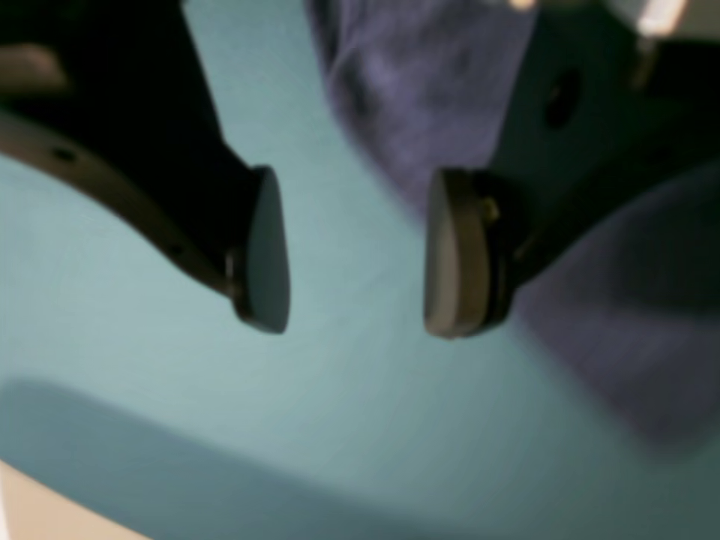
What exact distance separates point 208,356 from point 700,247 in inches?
10.22

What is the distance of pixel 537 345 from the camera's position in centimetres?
18.8

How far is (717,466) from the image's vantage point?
172 millimetres

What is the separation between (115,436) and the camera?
0.30m

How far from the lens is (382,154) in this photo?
19.6 cm

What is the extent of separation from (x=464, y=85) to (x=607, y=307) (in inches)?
4.54

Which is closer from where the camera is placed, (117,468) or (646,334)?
(646,334)

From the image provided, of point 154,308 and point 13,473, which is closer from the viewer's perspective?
point 154,308

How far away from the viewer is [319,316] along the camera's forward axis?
0.23 metres

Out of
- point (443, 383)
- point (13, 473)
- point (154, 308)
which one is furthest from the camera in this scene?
point (13, 473)

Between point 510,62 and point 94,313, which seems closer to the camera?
point 510,62

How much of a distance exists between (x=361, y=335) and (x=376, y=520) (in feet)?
0.37

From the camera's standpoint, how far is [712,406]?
166 millimetres

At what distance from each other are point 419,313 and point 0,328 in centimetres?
33.6

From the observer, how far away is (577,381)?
0.602 feet

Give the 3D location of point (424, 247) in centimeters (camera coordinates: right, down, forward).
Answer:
(3.2, -1.1, 19.8)

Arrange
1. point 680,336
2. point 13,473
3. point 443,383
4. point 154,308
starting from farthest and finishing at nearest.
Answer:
point 13,473 > point 154,308 > point 443,383 > point 680,336

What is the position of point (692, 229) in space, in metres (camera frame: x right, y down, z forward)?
(0.130, -0.016, 0.160)

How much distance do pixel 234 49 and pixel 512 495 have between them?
0.892 ft

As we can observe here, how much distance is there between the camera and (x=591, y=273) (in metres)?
0.18

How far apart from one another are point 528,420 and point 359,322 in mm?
96

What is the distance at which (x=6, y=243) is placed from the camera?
0.30 metres

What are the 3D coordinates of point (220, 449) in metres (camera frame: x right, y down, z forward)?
(-0.093, 0.120, 0.271)
